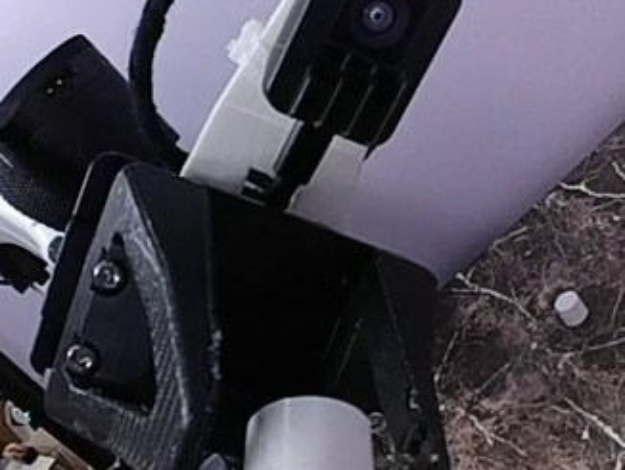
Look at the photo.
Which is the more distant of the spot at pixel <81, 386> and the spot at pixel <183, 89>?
The spot at pixel <183, 89>
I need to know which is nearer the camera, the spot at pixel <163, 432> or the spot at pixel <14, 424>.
The spot at pixel <163, 432>
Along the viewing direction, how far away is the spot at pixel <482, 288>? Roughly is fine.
Approximately 69 centimeters
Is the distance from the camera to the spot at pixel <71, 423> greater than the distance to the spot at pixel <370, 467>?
Yes
